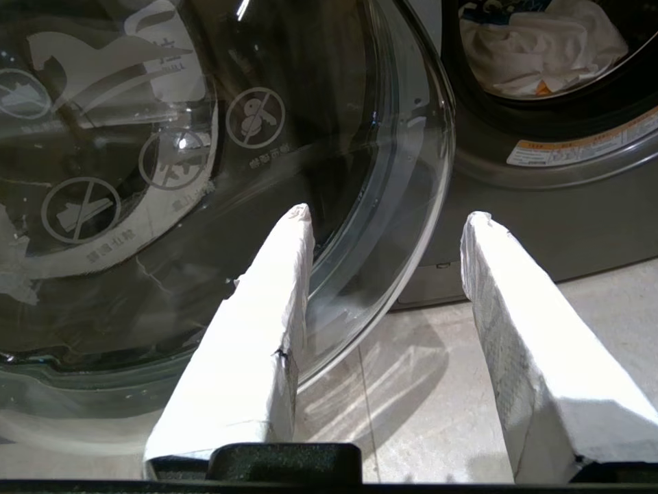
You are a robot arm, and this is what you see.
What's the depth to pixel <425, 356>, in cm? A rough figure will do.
82
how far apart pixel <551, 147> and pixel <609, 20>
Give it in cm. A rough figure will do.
27
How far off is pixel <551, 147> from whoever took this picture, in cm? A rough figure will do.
63
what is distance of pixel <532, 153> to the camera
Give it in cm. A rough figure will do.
63
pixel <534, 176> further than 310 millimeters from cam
yes
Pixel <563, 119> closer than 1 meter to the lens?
yes
